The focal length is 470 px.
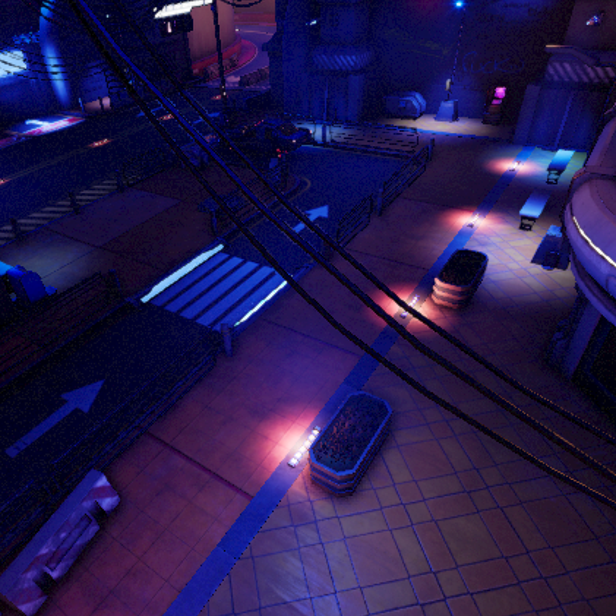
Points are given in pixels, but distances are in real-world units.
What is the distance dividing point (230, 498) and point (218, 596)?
188cm

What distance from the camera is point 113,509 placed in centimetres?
908

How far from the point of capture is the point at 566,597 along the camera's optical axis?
810cm

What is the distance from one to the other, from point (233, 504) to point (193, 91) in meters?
39.3

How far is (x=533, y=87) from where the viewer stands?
2416 cm

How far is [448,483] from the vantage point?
32.1 ft

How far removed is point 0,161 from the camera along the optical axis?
27.5 metres

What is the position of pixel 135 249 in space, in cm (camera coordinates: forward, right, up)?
(1784, -684, 228)

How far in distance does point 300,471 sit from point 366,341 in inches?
182

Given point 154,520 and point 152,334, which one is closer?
point 154,520

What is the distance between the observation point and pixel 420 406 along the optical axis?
11.4 m

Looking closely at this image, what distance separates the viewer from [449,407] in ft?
8.73

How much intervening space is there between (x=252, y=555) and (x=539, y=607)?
190 inches

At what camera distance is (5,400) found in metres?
11.7

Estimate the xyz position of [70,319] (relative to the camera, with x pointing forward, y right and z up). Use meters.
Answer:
(13.74, -7.36, -0.37)

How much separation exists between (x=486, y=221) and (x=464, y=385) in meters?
9.21

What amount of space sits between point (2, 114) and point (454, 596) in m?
42.3

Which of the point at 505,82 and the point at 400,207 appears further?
the point at 505,82

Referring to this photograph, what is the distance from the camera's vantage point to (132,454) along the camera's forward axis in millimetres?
10193

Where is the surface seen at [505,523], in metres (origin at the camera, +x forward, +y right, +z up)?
(9.12, 3.66, -4.07)

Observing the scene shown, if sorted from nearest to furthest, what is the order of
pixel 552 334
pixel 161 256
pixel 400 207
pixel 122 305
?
pixel 552 334 < pixel 122 305 < pixel 161 256 < pixel 400 207

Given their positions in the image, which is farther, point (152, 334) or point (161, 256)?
point (161, 256)

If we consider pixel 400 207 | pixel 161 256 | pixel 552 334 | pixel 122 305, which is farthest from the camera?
pixel 400 207
